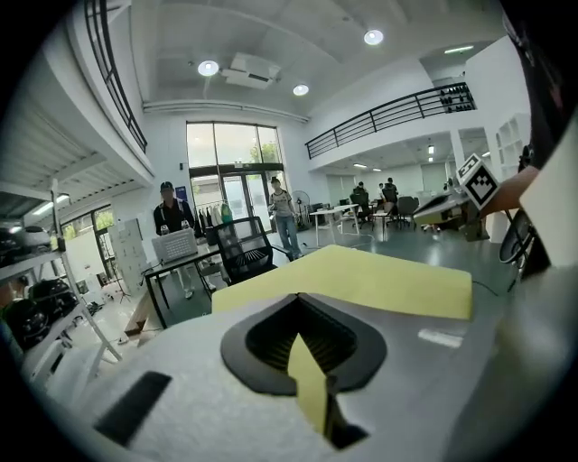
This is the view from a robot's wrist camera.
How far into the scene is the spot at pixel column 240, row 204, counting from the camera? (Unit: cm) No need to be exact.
About 426 centimeters.

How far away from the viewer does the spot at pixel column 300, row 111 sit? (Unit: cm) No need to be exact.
About 494 centimeters.

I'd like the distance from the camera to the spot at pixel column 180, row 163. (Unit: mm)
About 2928 millimeters.

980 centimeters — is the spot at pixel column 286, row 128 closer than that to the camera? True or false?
True.

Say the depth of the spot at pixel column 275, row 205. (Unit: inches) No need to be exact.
About 98 inches.

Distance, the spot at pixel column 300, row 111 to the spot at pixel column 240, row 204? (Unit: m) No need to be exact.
About 4.87 meters.

